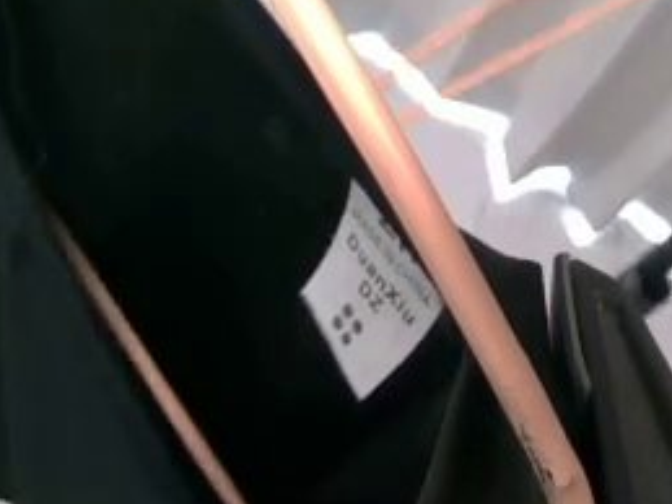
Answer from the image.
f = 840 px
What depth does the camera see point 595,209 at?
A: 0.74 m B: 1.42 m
B: 1.42 m

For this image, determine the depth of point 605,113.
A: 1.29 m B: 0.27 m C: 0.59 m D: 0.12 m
A: 1.29 m

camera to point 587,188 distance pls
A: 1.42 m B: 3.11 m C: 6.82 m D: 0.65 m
A: 1.42 m

